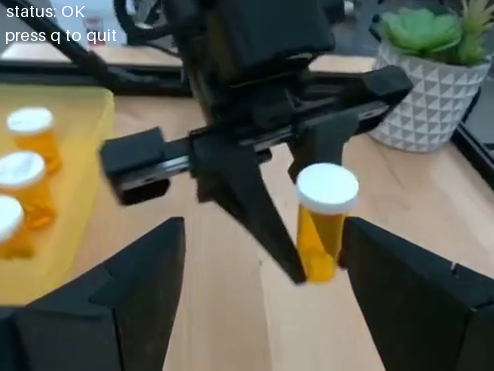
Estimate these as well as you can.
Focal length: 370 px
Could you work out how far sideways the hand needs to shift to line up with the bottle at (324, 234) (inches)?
1.3 inches to the right
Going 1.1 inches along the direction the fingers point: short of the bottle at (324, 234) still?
Yes
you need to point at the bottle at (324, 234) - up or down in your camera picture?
Down
